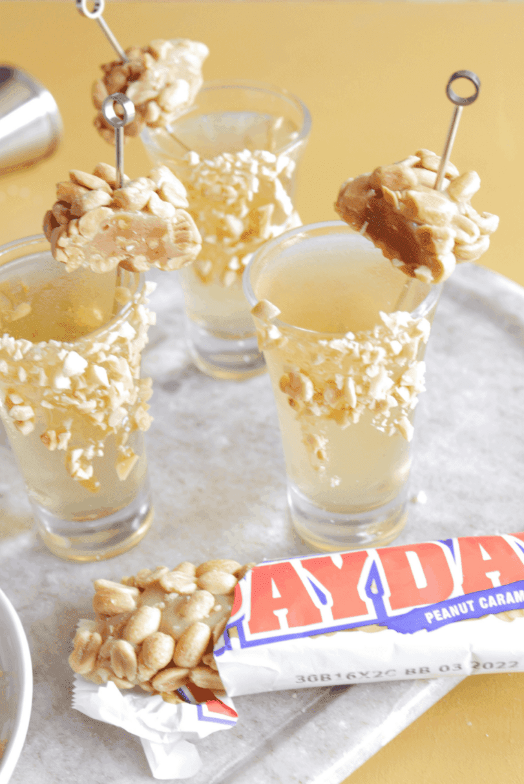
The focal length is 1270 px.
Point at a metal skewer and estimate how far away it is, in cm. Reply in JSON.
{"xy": [446, 146], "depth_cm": 32.0}
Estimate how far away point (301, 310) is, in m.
0.37
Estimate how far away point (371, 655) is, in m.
0.34
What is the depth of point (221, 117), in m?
0.45
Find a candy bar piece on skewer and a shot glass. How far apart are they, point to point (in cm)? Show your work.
Candy bar piece on skewer: at (418, 215), depth ≈ 32.0 cm
Shot glass: at (342, 379), depth ≈ 34.0 cm
Difference across the image ≈ 4.4 cm
Depth difference = 34.0 − 32.0 = 2.0 cm
Straight-line distance = √(difference across the image² + depth difference²) = √(4.4² + 2.0²) = 4.8 cm
